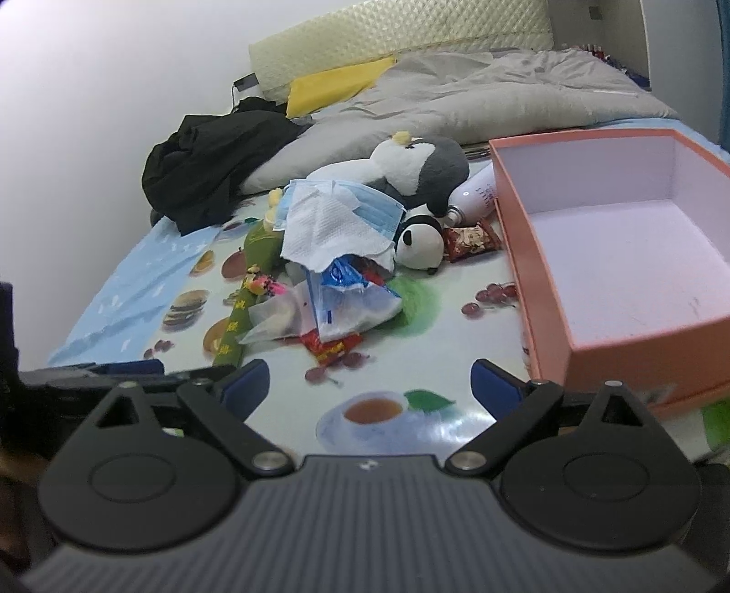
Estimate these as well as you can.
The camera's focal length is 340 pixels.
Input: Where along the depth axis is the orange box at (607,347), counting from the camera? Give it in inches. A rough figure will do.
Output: 5 inches
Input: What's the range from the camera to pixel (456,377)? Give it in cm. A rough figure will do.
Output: 29 centimetres
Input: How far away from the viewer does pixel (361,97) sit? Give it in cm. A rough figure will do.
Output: 111 centimetres
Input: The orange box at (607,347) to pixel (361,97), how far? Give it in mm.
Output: 1205 millimetres
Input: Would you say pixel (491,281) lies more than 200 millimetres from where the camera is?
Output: Yes
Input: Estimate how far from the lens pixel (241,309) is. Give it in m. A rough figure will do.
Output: 0.42 metres
